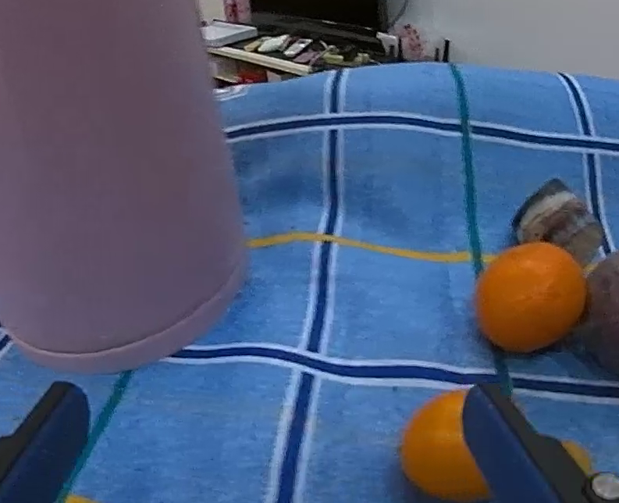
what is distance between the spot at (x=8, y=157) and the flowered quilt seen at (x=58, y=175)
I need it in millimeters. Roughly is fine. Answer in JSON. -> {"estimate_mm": null}
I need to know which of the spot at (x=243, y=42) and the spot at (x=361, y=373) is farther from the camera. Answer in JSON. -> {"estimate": "spot at (x=243, y=42)"}
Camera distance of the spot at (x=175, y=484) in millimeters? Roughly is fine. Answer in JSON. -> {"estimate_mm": 144}
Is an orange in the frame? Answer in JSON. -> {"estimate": true}
